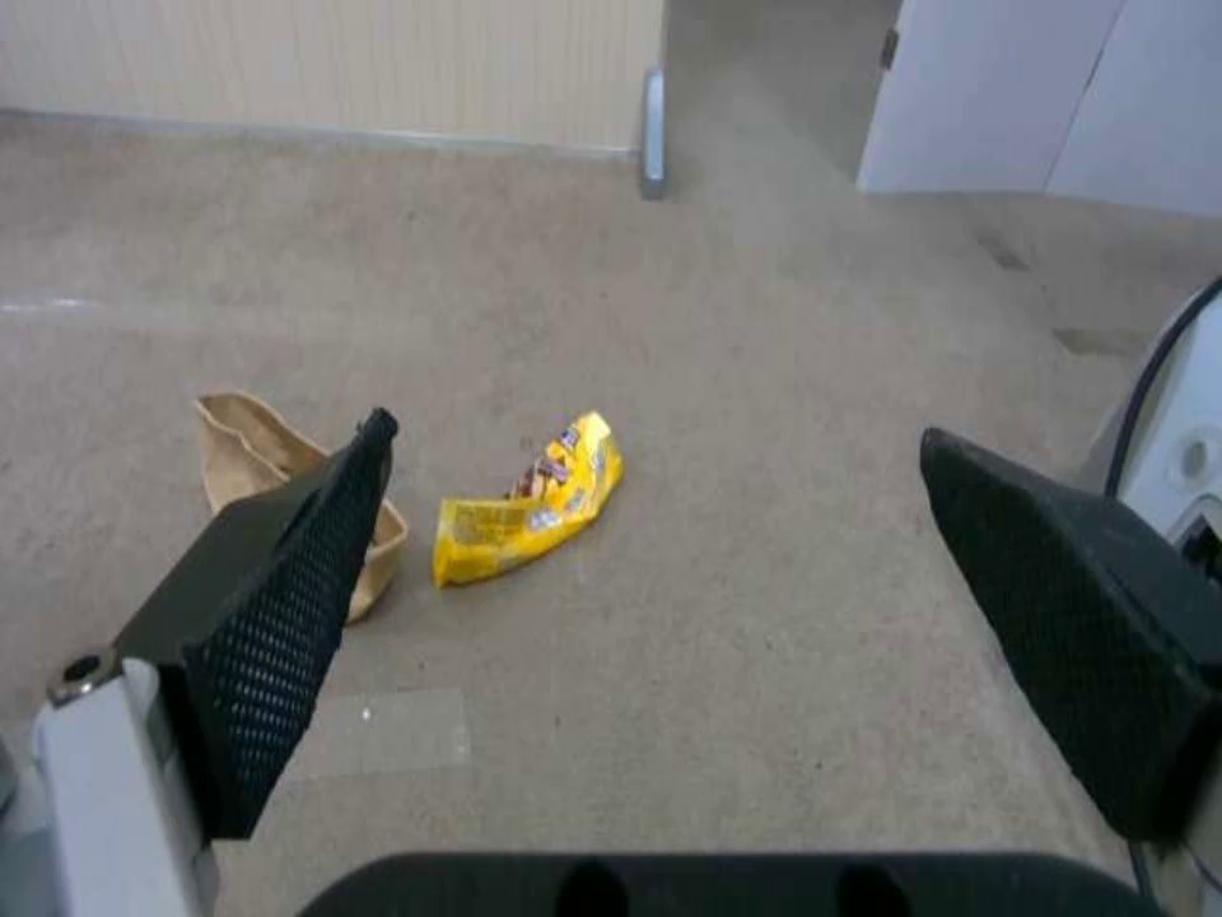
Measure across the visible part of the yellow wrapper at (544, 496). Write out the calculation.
Actual size: about 18.8 cm
Edge pixels: (432, 565), (618, 452)
Size in the image = sqrt((618 - 432)^2 + (565 - 452)^2) = 218 px
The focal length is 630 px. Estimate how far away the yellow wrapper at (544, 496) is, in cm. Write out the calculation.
Distance from the camera = focal length * actual size / size in the image = 630 * 18.8 / 218 = 54.3 cm
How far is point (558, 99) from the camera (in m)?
1.045
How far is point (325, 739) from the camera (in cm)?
42.7
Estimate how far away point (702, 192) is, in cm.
103.7
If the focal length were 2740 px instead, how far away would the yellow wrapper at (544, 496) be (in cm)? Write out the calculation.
Distance from the camera = focal length * actual size / size in the image = 2740 * 18.8 / 218 = 236.3 cm
